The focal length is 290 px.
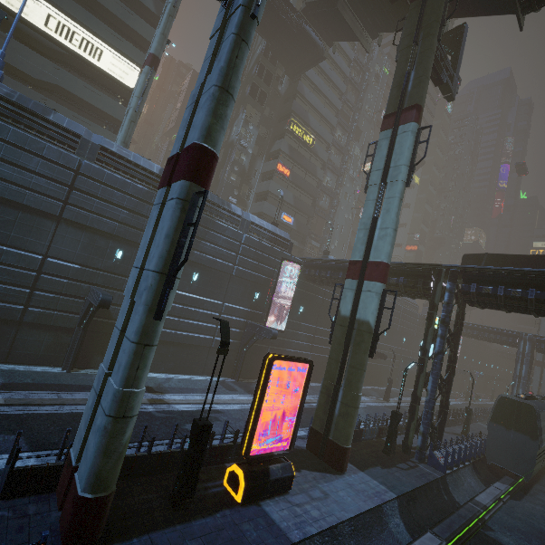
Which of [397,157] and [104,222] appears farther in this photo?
[104,222]

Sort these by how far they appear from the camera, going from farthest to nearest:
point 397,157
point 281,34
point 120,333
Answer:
point 281,34 > point 397,157 > point 120,333

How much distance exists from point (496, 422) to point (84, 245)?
30.4 m

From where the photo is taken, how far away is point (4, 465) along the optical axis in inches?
318

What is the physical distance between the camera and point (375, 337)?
1422cm

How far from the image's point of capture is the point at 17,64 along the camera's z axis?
74.6 ft

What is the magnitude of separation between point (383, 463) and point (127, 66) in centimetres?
3768

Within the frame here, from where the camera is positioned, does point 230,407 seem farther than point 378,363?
No

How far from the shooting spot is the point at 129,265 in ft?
61.7

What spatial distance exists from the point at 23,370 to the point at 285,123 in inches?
1494

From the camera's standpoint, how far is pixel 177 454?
1043 centimetres

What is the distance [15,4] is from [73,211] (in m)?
20.4

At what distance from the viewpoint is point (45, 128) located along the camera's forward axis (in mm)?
15866

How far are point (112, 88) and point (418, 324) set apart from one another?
51.2 meters

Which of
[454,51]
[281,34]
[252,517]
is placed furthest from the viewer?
[281,34]

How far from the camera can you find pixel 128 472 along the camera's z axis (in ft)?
30.7

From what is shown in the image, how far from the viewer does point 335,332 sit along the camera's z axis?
15.6 m

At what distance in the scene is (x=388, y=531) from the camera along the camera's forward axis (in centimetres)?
1157

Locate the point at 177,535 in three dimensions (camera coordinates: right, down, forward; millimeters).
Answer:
(-2538, 7040, 7816)

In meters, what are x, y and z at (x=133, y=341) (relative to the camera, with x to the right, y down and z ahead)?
(-3.45, 1.71, 7.16)

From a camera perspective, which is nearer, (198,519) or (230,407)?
(198,519)

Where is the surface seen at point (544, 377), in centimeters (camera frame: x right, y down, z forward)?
(4866, 1867, 5288)

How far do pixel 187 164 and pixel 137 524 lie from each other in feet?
31.9
